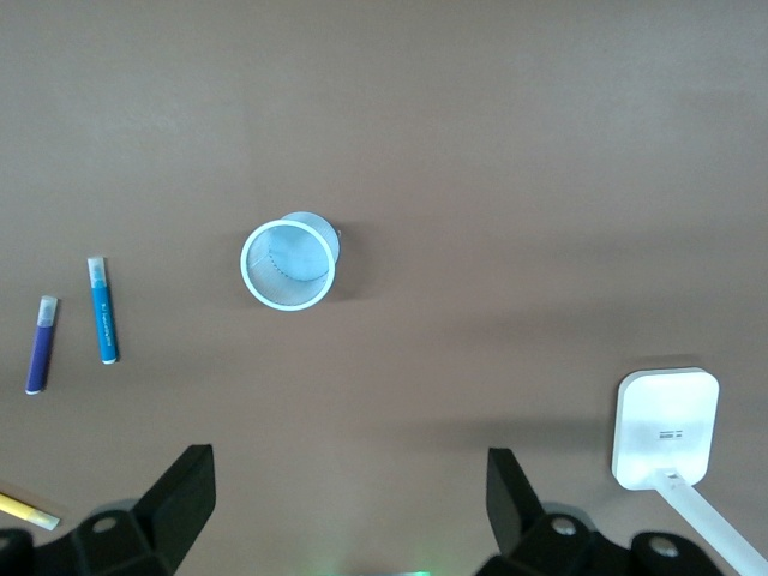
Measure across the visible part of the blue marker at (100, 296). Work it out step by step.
Real span ≈ 13.0 cm
Edge pixels: (95, 257), (110, 362)
Span in the image = √((110 − 95)² + (362 − 257)²) = 106 px
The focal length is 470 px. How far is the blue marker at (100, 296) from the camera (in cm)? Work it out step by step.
Depth = focal length × real span ÷ span in the image = 470 × 13.0 ÷ 106 = 57.6 cm
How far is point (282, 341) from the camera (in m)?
0.569
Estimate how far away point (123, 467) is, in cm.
61.7
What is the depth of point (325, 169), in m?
0.514
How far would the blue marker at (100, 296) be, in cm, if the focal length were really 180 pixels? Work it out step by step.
Depth = focal length × real span ÷ span in the image = 180 × 13.0 ÷ 106 = 22.1 cm
